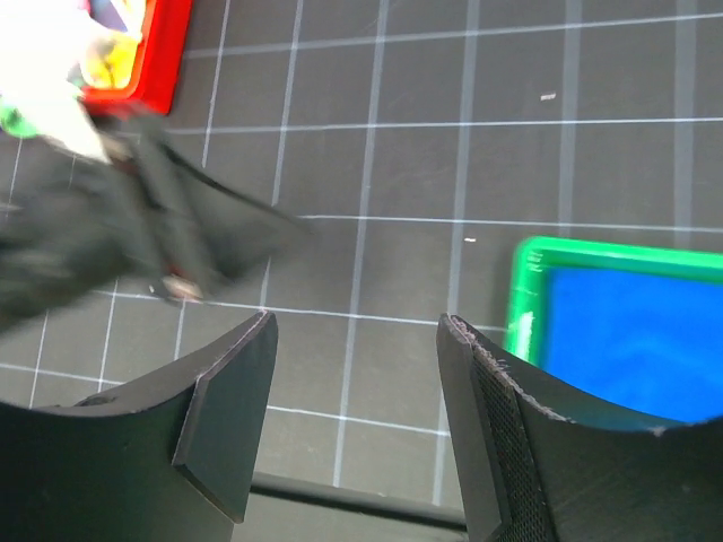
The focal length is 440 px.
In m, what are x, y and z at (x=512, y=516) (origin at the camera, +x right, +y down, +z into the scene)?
(0.027, 0.044, 0.078)

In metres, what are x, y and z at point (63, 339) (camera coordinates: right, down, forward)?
(-0.390, 0.090, 0.570)

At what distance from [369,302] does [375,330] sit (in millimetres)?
31

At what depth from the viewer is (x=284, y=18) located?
55.5cm

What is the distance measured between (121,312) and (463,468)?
551mm

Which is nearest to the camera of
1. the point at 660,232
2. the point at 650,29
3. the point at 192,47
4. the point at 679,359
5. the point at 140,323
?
the point at 679,359

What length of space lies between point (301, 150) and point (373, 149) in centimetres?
8.8

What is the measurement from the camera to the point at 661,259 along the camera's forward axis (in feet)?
1.170

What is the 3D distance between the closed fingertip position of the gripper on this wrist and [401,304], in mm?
323

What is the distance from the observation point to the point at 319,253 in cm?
49.9

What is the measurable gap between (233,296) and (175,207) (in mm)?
310

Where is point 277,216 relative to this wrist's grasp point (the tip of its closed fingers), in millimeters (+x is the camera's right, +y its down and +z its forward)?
(-48, -50, 113)

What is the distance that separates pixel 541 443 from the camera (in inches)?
2.57

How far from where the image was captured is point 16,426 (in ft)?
0.139

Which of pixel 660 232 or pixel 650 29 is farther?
pixel 650 29

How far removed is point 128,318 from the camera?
1.804 feet

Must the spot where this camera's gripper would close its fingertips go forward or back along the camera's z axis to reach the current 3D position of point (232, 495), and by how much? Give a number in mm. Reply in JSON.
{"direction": "back", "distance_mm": 47}

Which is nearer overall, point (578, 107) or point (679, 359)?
point (679, 359)

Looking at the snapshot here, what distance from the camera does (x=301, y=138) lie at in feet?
1.724

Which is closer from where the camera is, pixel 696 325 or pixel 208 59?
pixel 696 325

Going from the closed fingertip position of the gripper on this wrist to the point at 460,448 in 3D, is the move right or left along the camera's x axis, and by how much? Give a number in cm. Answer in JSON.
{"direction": "right", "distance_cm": 2.9}

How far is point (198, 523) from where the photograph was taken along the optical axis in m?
0.084

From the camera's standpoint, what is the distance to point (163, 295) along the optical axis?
23.3 centimetres

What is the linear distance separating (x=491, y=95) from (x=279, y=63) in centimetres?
26.2

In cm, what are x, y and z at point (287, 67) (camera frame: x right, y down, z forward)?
(-9.4, -25.2, 54.4)

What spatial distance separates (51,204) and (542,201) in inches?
16.16

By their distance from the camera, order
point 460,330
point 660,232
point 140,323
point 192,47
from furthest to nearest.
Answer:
1. point 192,47
2. point 140,323
3. point 660,232
4. point 460,330
